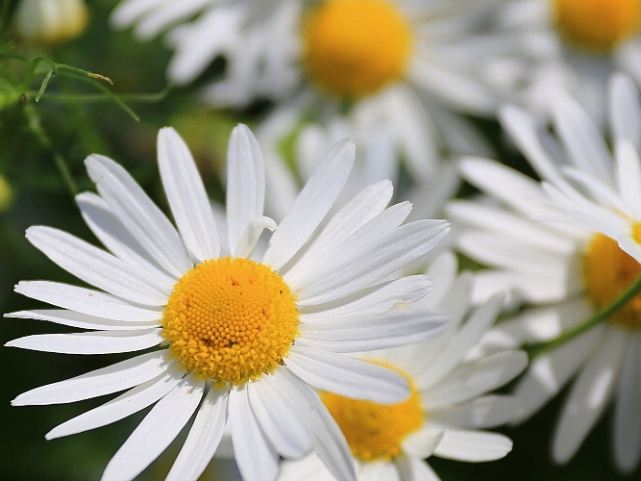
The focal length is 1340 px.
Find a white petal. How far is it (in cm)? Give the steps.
Location: (98, 382)
Opposite edges: (13, 405), (169, 361)
Span in the image = sqrt((169 - 13)^2 + (405 - 361)^2) = 162 px
Physical span ≈ 1.7 cm
Depth = focal length * physical span / span in the image = 1340 * 1.7 / 162 = 14.1 cm
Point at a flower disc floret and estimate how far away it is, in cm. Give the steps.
Location: (230, 320)
Opposite edges: (162, 332), (296, 309)
Span in the image = sqrt((296 - 162)^2 + (332 - 309)^2) = 136 px
Physical span ≈ 1.4 cm
Depth = focal length * physical span / span in the image = 1340 * 1.4 / 136 = 13.8 cm
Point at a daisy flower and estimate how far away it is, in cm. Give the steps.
Location: (231, 315)
Opposite edges: (12, 345), (423, 276)
Span in the image = sqrt((423 - 12)^2 + (345 - 276)^2) = 417 px
Physical span ≈ 4.4 cm
Depth = focal length * physical span / span in the image = 1340 * 4.4 / 417 = 14.1 cm
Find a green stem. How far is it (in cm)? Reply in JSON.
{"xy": [598, 316], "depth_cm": 15.4}
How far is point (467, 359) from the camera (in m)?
0.159
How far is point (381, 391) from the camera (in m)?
0.132
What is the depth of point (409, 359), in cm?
16.0
